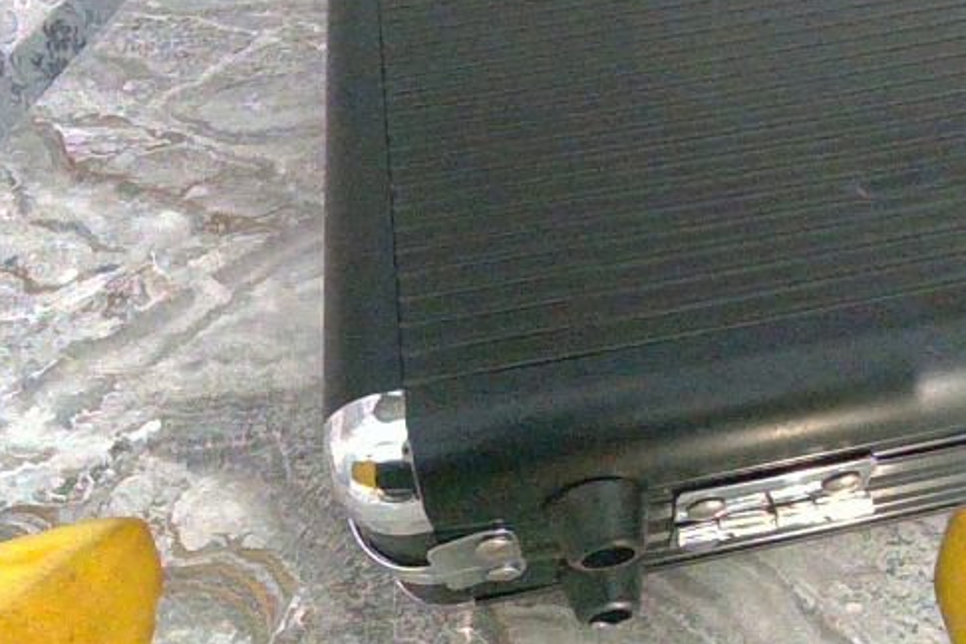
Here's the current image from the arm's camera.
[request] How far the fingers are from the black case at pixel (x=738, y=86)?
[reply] 9.1 centimeters.
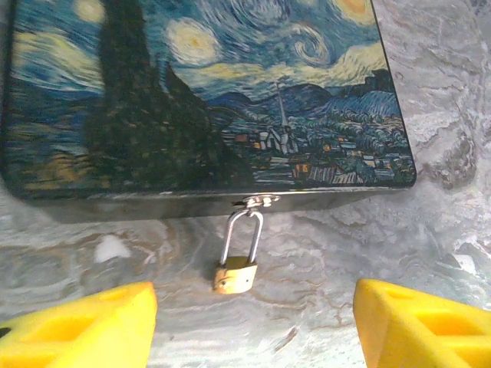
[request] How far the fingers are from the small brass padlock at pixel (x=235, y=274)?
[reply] 12.0 centimeters.
